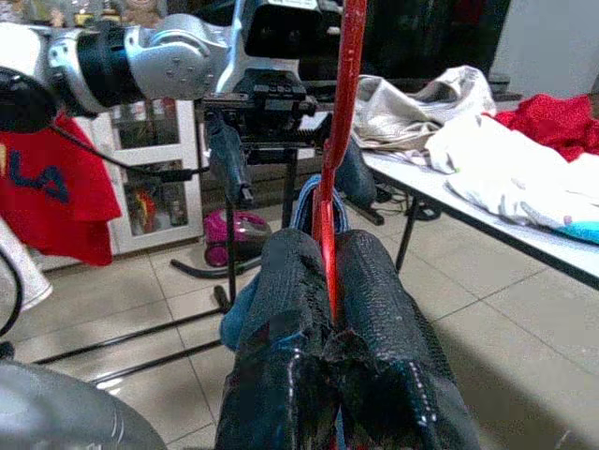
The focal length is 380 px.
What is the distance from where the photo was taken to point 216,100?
21.8 cm

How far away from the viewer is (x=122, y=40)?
27.0cm

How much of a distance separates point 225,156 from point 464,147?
0.600 m

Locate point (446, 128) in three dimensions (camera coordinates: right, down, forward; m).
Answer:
(0.290, -0.175, 0.730)

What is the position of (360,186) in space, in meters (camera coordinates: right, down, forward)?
(0.034, -0.018, 0.203)

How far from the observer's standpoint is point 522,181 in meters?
0.549

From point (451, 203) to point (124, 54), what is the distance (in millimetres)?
479

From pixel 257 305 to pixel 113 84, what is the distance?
0.271 metres

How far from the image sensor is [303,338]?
0.060 m

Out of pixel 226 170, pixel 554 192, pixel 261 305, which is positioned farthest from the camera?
pixel 554 192

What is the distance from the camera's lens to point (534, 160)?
2.099ft

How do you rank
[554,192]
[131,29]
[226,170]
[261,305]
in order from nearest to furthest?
1. [261,305]
2. [226,170]
3. [131,29]
4. [554,192]

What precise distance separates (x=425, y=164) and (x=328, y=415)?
726 mm

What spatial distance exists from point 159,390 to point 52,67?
36.99 inches

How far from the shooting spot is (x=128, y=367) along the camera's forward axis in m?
1.060

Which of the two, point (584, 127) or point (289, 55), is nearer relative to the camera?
point (289, 55)

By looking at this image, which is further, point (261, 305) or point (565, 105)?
point (565, 105)

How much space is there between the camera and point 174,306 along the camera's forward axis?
1291 mm

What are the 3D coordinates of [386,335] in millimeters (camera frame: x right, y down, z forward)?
(14, 19, 61)

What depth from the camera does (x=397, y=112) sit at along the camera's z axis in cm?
80.1

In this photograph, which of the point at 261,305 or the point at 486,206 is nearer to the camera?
the point at 261,305

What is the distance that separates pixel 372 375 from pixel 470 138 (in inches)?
28.28

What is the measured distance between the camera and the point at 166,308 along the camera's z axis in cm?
127.5
